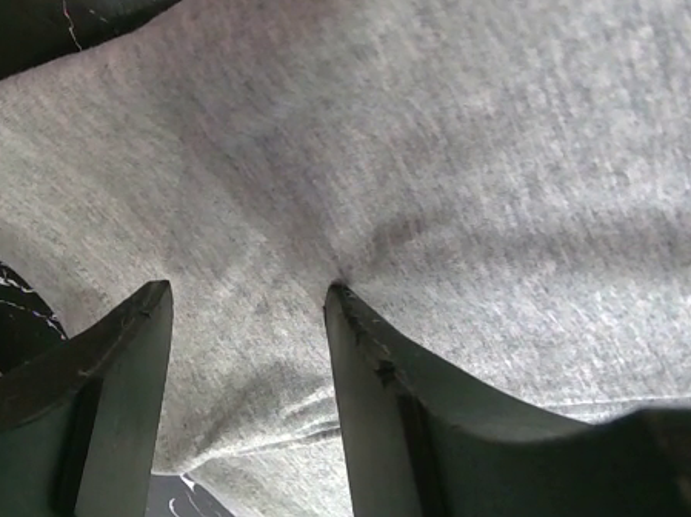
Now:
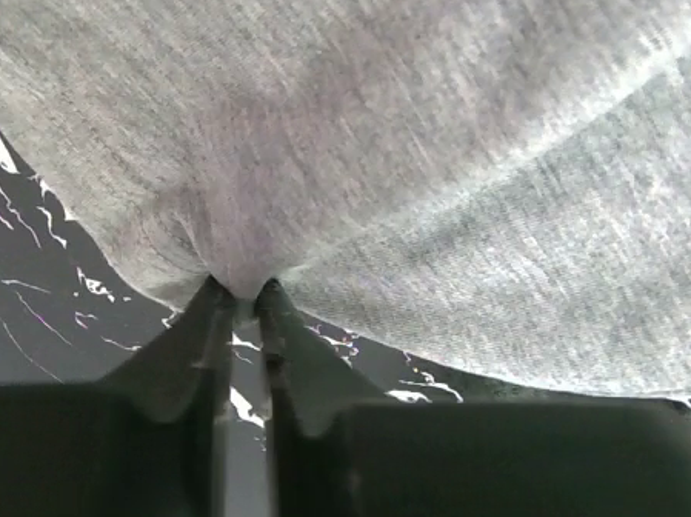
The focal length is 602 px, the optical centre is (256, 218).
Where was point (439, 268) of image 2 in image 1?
out of view
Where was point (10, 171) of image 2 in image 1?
out of view
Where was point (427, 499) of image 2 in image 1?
on the gripper
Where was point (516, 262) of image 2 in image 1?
out of view
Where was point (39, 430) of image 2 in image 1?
on the gripper
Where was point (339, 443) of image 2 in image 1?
on the gripper
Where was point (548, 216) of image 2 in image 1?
out of view
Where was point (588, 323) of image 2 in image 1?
out of view
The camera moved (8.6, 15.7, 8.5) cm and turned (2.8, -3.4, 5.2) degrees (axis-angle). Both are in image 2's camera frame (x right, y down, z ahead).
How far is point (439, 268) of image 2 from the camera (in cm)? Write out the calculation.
Match in image 1: out of view, so can't triangulate
Depth ~ 12.2 cm
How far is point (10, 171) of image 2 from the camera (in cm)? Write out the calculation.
Match in image 1: out of view, so can't triangulate
Depth ~ 15.7 cm
